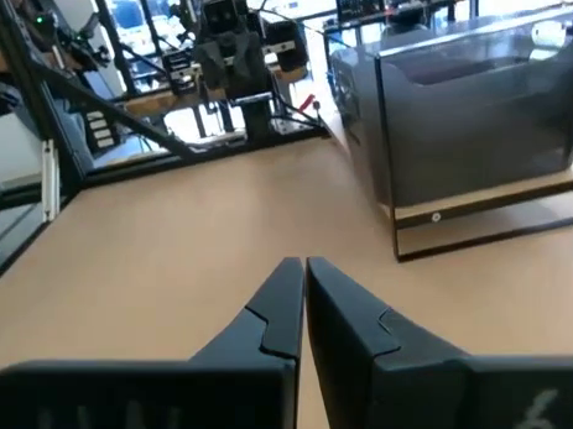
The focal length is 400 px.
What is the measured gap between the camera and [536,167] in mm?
347

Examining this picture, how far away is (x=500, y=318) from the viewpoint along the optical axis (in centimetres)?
28.7

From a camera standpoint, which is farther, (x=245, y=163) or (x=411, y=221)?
(x=245, y=163)

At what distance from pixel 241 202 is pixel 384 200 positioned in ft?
0.749

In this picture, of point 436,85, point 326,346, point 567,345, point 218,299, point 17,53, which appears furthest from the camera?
point 17,53

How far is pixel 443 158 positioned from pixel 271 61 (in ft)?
1.006

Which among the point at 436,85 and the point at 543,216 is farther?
the point at 543,216

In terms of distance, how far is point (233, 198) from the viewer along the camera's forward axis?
1.842ft

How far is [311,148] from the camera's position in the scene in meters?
0.674

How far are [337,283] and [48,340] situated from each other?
373 millimetres

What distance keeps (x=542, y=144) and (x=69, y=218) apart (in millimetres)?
624

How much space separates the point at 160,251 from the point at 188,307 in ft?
0.413

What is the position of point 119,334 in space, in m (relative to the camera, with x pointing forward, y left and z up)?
(0.352, 0.147, -0.106)

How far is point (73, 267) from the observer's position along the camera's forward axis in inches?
18.89

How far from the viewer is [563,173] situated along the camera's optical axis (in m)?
0.351

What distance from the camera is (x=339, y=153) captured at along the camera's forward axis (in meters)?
0.629

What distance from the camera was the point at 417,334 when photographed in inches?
2.66

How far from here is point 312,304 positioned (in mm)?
92

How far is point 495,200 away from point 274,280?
1.026 feet

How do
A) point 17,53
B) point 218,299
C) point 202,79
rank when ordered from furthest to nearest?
point 17,53, point 202,79, point 218,299

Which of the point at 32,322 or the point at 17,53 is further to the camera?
the point at 17,53

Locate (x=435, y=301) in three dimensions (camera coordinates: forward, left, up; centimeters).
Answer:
(31.4, -11.4, -6.7)

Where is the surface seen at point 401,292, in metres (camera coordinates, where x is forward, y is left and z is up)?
(0.331, -0.093, -0.063)
